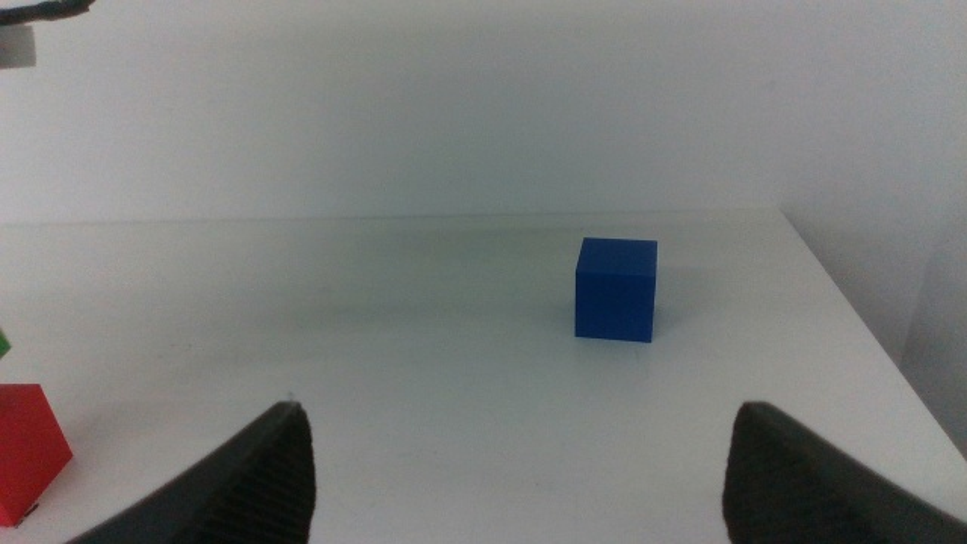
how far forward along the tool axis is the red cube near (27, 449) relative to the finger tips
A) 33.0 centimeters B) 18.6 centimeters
B
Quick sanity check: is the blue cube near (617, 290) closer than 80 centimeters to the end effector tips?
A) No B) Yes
B
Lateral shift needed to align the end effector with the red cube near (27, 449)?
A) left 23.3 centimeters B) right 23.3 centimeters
A
